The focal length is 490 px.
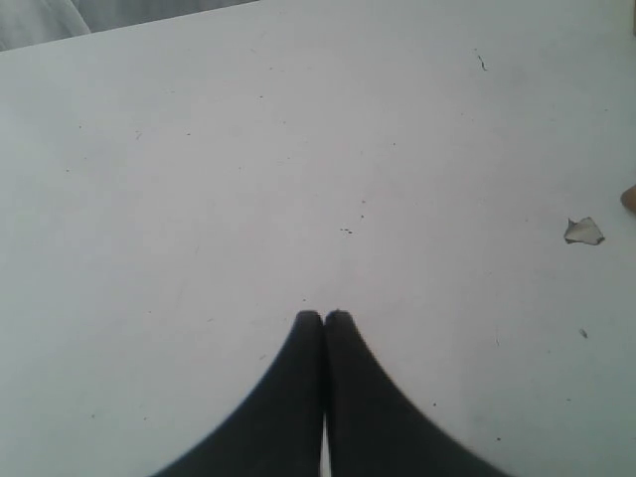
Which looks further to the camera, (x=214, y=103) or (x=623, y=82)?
(x=214, y=103)

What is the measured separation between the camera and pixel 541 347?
0.249 m

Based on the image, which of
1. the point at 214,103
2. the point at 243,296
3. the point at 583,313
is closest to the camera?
the point at 583,313

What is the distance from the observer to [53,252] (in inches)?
14.89

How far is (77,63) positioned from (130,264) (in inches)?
16.57

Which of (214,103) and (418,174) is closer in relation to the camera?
(418,174)

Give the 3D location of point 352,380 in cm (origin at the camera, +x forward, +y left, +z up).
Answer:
(8.4, -0.6, -2.8)

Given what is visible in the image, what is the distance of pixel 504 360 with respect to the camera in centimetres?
24.8

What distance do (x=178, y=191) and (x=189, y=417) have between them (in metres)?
0.198

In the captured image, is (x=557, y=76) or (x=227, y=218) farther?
(x=557, y=76)

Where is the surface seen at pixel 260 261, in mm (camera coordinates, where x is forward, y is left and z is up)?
(328, 37, -31)

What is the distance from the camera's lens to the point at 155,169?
0.434 metres

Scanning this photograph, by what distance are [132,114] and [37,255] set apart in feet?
0.637

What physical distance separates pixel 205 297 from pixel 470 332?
0.536 ft

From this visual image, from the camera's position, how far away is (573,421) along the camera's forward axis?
22.2cm

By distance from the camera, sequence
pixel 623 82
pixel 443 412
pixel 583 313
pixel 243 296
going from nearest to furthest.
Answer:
pixel 443 412 → pixel 583 313 → pixel 243 296 → pixel 623 82

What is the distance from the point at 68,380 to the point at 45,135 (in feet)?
1.062

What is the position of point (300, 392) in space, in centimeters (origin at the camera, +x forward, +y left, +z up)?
(8.1, 0.3, -2.9)

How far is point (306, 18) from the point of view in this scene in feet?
1.990

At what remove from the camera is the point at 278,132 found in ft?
1.436

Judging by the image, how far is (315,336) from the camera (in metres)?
0.101

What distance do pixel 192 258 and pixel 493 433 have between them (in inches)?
8.54

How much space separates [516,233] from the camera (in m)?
0.304
